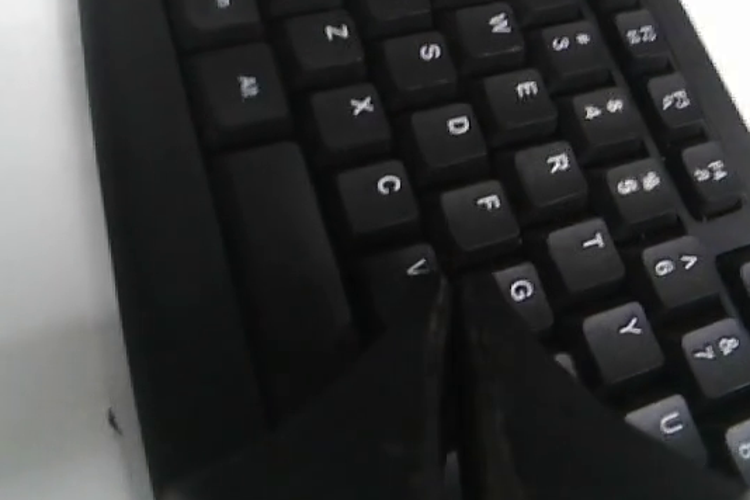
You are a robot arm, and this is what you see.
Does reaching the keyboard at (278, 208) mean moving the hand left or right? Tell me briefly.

Confirmed: left.

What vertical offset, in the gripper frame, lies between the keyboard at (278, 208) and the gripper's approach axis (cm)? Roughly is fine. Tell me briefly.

A correction of 2 cm up.

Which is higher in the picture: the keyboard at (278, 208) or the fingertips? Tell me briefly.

In the picture, the keyboard at (278, 208) appears higher than the fingertips.

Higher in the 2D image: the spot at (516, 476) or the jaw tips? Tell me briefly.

The jaw tips are higher in the 2D image.

